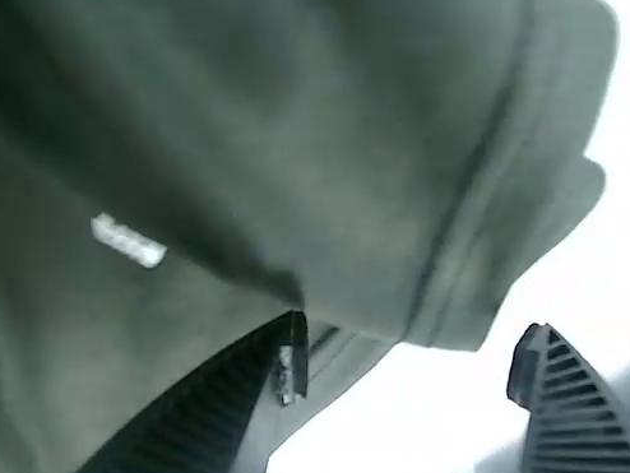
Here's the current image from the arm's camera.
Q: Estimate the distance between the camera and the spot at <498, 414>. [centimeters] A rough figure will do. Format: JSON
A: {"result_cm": 16}
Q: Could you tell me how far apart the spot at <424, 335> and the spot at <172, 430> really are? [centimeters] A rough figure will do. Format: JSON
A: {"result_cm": 7}
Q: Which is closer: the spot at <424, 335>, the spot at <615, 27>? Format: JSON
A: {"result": "spot at <615, 27>"}
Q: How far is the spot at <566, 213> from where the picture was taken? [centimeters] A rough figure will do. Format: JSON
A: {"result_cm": 12}
